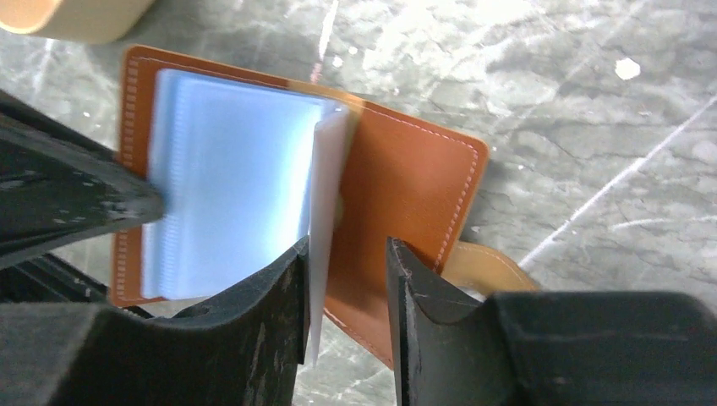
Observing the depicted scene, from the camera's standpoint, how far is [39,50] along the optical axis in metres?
0.232

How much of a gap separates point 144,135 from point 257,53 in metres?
0.073

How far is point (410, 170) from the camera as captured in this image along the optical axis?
13.7 cm

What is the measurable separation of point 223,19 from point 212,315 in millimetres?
160

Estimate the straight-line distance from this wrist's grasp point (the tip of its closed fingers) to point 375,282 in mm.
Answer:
18

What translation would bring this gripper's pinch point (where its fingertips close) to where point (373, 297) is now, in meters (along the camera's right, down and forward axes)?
(0.009, 0.022, 0.005)

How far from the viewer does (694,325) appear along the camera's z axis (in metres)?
0.033

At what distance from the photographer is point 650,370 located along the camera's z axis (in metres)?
0.030

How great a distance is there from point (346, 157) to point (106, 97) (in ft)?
0.560

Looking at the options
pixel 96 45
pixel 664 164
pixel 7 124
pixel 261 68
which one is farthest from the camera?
pixel 96 45

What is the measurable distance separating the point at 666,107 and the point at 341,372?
19.1cm

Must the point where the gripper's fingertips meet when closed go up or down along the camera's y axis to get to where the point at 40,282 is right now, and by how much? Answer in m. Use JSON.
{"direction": "down", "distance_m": 0.042}

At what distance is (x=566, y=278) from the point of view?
15.1 centimetres

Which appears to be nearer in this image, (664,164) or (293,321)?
(293,321)

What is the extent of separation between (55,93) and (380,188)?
236mm

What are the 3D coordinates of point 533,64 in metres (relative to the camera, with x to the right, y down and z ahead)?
(0.064, -0.052, 0.138)

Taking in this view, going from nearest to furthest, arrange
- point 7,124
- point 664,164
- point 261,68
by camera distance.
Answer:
point 7,124 < point 664,164 < point 261,68

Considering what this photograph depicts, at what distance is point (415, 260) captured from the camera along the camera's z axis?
11.5cm

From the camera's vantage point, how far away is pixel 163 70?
124 mm

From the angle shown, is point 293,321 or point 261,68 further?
point 261,68

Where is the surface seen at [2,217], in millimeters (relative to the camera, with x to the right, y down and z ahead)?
(-112, 5, 112)

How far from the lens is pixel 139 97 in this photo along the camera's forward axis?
0.409 ft

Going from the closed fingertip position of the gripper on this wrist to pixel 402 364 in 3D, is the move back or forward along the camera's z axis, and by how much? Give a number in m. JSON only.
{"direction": "back", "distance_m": 0.060}

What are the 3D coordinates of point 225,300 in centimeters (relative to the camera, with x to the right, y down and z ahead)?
(-3.3, 2.3, 8.5)

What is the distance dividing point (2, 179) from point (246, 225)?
0.247 ft

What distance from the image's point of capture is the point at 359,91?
16.4cm
